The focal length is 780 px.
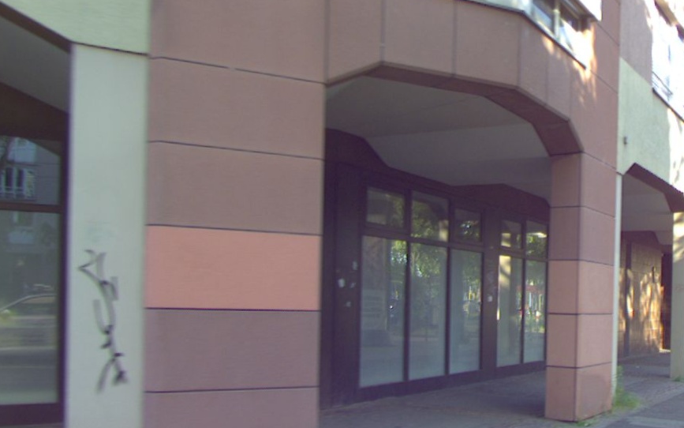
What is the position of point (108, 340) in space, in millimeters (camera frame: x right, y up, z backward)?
(-1719, -923, -6126)

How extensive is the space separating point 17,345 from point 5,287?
0.57 metres

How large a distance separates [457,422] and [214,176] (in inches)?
158

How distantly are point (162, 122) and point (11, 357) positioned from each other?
361 centimetres

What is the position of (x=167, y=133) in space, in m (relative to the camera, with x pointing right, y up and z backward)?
(-1.29, 0.57, -6.30)

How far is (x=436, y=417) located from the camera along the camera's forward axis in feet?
28.9

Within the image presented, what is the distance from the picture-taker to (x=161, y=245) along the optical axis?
20.5 ft

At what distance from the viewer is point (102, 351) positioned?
20.1 feet

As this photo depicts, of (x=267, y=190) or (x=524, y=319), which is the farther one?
(x=524, y=319)

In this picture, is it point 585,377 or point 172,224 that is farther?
point 585,377

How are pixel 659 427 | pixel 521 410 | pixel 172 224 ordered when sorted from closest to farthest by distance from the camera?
pixel 172 224 → pixel 659 427 → pixel 521 410

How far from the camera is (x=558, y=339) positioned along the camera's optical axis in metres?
8.97

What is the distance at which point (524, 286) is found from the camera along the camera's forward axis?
1424 centimetres

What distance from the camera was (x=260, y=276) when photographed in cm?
647

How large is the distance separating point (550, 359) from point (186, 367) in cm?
451

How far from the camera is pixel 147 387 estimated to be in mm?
6143

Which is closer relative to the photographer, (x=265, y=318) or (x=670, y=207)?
(x=265, y=318)

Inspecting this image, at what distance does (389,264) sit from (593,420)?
346 cm

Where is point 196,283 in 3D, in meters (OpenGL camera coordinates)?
(-1.11, -0.52, -6.31)

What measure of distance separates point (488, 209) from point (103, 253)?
8209 mm

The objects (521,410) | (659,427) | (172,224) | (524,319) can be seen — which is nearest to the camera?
(172,224)

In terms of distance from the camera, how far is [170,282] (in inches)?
246

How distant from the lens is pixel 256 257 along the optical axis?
6.46m
